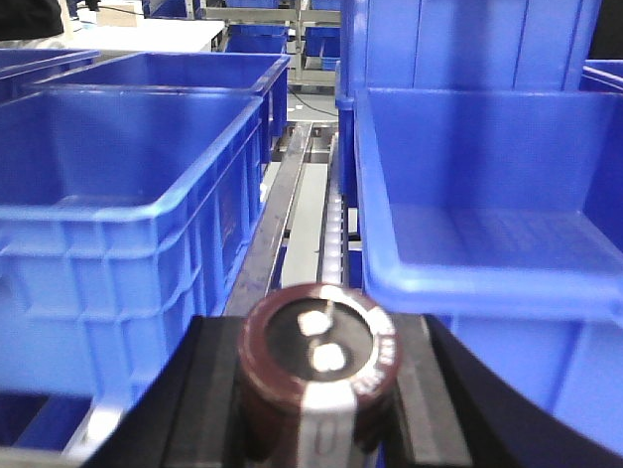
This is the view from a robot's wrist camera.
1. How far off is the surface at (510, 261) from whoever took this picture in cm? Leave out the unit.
57.0
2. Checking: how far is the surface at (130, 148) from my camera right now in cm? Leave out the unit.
69.5
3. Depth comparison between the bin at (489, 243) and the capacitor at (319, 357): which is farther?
bin
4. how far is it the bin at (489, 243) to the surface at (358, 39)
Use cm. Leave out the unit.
30.2
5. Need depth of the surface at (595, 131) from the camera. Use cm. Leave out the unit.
62.3
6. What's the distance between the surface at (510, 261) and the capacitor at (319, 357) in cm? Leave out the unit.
53.5
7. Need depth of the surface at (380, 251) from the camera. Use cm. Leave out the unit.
26.3
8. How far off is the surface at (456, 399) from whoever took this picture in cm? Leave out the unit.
8.4
